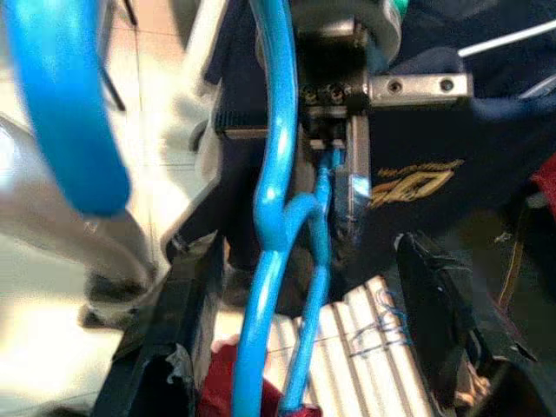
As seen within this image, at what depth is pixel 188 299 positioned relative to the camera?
7.3 centimetres

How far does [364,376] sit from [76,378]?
25.71 inches

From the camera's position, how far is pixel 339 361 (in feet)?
2.84

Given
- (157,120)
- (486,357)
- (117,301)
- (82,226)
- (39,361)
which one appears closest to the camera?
(486,357)

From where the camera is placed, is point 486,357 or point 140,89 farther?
point 140,89

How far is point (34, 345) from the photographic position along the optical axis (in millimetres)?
725

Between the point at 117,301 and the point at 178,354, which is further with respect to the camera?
the point at 117,301

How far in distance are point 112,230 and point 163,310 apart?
1.272 feet

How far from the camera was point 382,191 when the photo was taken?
1.383 feet

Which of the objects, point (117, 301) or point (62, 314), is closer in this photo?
point (117, 301)

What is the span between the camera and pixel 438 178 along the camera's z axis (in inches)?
15.67

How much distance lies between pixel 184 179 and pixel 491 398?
93.5 centimetres

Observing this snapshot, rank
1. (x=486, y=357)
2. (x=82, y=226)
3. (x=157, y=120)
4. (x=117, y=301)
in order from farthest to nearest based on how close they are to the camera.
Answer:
(x=157, y=120)
(x=117, y=301)
(x=82, y=226)
(x=486, y=357)

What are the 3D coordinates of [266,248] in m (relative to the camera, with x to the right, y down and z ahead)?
(-0.003, 0.011, 0.086)

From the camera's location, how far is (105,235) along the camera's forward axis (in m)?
0.41

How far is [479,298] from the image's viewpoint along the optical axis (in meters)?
0.07

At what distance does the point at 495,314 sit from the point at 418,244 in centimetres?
2.8

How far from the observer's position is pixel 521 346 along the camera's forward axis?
0.07 meters

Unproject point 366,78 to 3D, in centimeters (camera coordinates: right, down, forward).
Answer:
(3.7, -5.3, 14.8)

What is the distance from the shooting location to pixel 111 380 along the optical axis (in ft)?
0.20

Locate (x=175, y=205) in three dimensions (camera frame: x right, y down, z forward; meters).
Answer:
(-0.269, 0.008, 0.905)

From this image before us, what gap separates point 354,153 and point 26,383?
861 millimetres
